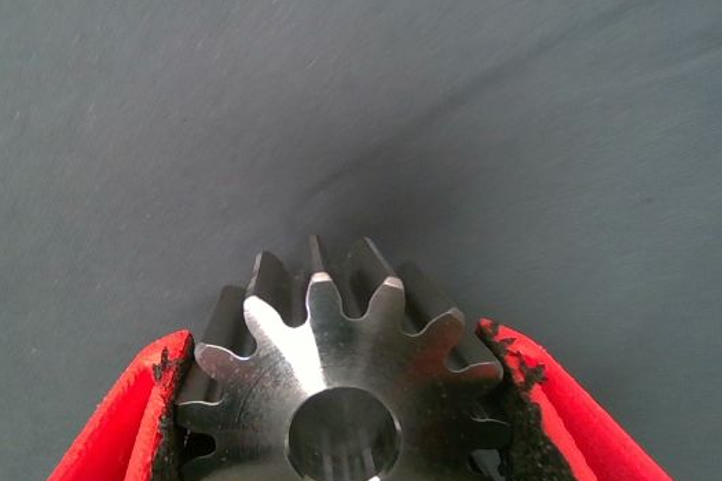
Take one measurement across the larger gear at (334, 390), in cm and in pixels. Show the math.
True size ≈ 4.4 cm
Endpoints: (182, 390), (487, 390)
Apparent size = 487 - 182 = 305 px
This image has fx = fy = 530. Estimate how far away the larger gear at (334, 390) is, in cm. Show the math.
Depth = focal length * true size / apparent size = 530 * 4.4 / 305 = 7.6 cm
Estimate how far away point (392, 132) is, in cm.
13.9
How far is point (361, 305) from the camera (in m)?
0.078
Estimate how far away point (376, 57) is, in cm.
13.5
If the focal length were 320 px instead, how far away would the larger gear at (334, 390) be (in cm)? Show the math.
Depth = focal length * true size / apparent size = 320 * 4.4 / 305 = 4.6 cm
